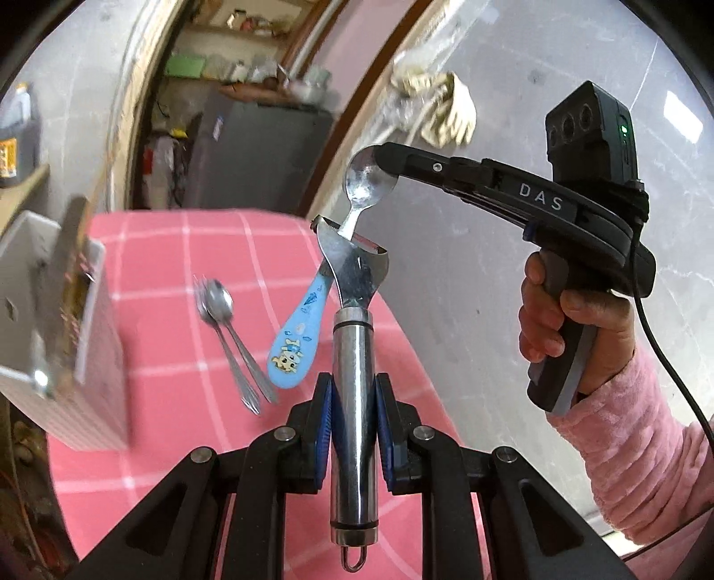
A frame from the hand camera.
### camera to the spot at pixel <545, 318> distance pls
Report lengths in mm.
approx. 138 millimeters

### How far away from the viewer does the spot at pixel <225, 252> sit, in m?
approx. 0.363 meters

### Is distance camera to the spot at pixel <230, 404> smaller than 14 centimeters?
no

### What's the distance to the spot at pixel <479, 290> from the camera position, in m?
approx. 0.693 meters

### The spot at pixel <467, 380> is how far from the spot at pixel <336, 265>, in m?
approx. 0.732 meters

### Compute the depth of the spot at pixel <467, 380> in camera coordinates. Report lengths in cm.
approx. 74.5 centimeters

